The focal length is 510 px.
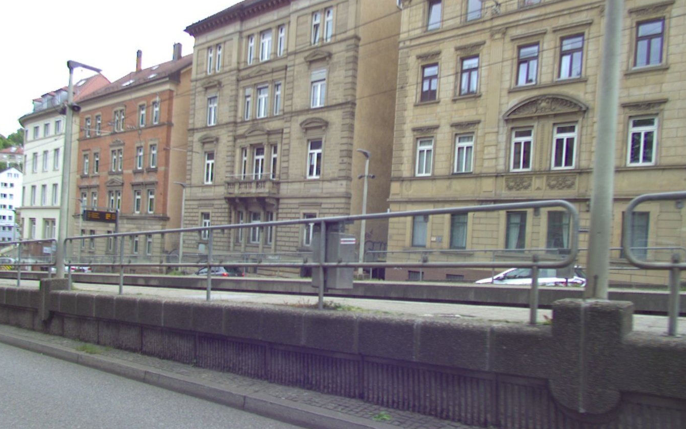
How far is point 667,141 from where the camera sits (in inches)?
782

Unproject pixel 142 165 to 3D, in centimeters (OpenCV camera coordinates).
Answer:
(-1613, -385, 3978)

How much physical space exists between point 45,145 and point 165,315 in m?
54.0

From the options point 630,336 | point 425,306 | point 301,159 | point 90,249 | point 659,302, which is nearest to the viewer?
point 630,336

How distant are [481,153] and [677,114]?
7.01m

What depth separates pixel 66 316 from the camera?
7.93 m

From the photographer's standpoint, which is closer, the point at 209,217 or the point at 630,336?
the point at 630,336

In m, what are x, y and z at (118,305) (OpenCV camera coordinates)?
(-3.17, 1.25, 6.84)

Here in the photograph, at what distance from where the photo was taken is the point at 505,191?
2291 cm

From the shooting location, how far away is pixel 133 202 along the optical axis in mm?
40384

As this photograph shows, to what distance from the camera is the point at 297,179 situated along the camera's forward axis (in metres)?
30.0

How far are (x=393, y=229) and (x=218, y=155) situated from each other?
14662mm

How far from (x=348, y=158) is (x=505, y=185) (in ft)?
28.3

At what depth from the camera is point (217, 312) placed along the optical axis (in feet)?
18.1

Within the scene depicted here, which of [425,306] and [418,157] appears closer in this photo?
[425,306]

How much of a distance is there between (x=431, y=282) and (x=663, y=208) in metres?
8.63

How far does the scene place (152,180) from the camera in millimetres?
38940

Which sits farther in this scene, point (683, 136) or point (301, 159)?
point (301, 159)

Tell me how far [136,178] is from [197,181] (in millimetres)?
8104

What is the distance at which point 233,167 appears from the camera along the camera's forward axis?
33.7m

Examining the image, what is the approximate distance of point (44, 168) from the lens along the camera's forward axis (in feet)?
168

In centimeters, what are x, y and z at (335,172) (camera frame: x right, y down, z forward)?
(-45, -226, 2851)

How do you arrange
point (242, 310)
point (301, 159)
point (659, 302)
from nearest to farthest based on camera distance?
point (242, 310)
point (659, 302)
point (301, 159)
